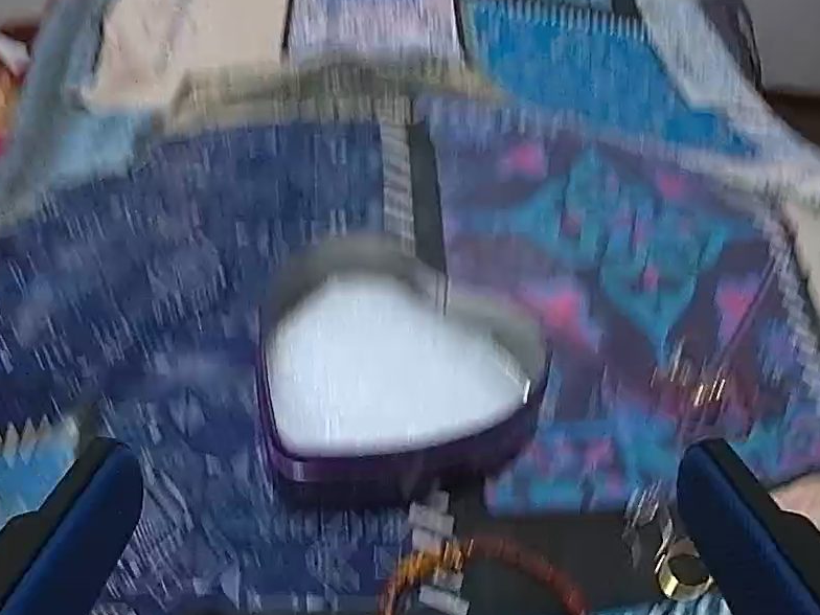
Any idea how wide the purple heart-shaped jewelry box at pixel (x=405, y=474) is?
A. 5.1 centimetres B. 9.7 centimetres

B

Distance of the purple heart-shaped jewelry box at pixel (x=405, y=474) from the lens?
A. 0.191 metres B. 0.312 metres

A

